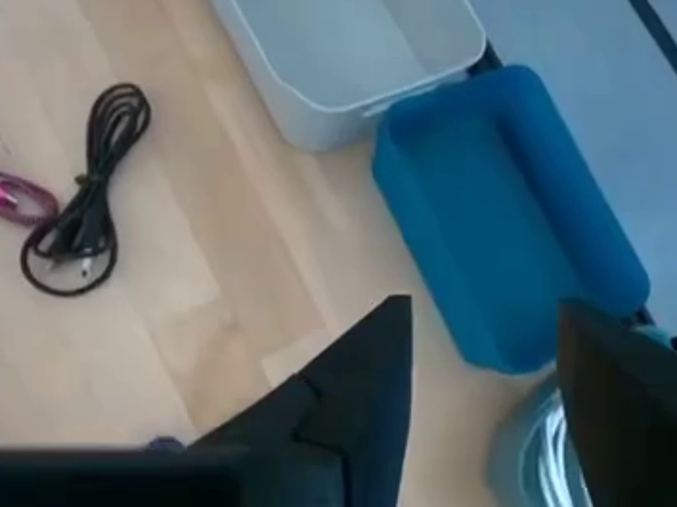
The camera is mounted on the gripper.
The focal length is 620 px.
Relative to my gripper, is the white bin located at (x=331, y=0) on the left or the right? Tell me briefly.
Pretty sure it's left.
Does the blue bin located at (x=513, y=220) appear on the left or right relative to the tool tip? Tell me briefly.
Confirmed: right.
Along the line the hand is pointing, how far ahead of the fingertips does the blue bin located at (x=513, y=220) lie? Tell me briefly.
The blue bin located at (x=513, y=220) is 339 mm ahead.
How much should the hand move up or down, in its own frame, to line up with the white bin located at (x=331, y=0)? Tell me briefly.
It's 44 mm up in the gripper's frame.
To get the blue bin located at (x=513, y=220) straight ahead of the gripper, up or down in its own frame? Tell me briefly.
It's down.
